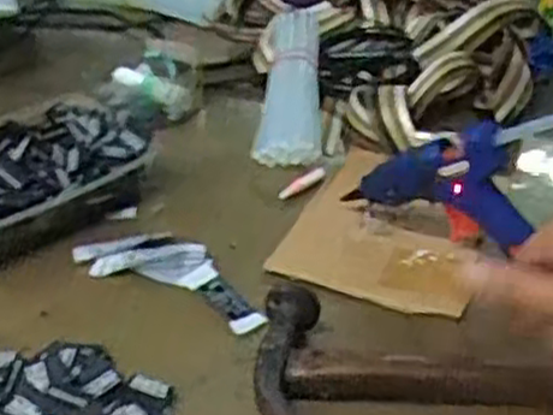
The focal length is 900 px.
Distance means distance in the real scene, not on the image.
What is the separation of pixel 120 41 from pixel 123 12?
31 mm

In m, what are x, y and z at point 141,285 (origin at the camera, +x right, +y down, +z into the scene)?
(-0.085, 0.049, 0.570)

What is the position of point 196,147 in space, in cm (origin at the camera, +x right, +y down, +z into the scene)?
(-6.6, -5.0, 74.8)

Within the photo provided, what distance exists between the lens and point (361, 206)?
0.622 m

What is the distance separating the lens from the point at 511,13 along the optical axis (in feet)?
2.623

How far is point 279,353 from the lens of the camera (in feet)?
1.591

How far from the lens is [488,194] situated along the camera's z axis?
1.825ft

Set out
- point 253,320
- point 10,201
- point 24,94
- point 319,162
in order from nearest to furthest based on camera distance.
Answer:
point 253,320 → point 10,201 → point 319,162 → point 24,94

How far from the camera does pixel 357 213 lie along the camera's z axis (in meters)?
0.623

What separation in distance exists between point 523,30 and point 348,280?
1.259 feet

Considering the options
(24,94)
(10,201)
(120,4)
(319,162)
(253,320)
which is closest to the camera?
(253,320)

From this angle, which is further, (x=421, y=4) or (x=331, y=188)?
(x=421, y=4)

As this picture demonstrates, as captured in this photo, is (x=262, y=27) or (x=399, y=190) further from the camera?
(x=262, y=27)

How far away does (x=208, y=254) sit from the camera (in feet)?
1.943

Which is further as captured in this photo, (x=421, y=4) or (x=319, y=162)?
(x=421, y=4)

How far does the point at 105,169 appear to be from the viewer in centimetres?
63.3

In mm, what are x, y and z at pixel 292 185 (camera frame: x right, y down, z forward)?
(12, -16, 668)

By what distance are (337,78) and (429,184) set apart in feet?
0.811

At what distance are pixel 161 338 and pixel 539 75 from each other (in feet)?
1.438

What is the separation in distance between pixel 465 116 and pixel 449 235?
8.81 inches

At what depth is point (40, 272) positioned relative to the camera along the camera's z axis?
0.584m

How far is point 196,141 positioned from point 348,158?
13.4 cm

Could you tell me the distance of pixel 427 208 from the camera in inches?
23.43
